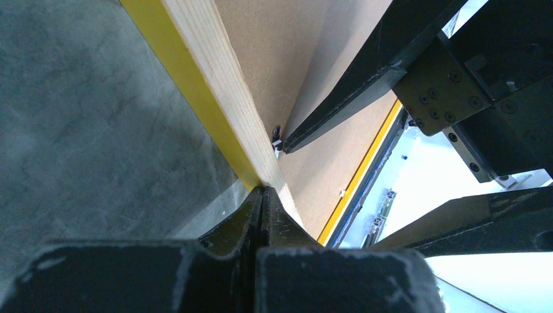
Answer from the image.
the point at (507, 25) distance from lens ... 0.11 m.
range to the point at (390, 151) ... 0.59 m.
camera-to-point at (510, 136) distance ... 0.14 m.
